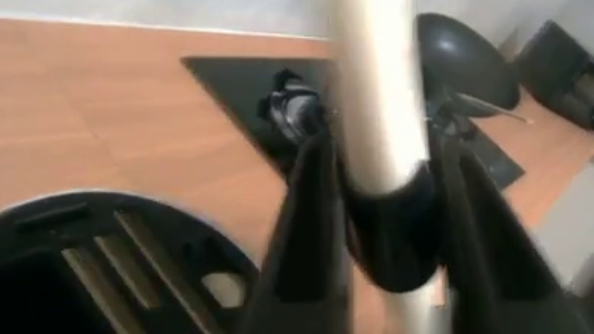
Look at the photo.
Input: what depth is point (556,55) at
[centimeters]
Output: 141 cm
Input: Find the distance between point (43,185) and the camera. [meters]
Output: 0.45 m
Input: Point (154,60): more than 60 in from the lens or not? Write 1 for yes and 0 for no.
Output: 0
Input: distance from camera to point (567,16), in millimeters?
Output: 1554 mm
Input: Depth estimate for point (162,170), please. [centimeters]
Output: 54 cm
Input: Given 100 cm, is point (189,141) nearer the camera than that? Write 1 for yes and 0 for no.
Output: 1
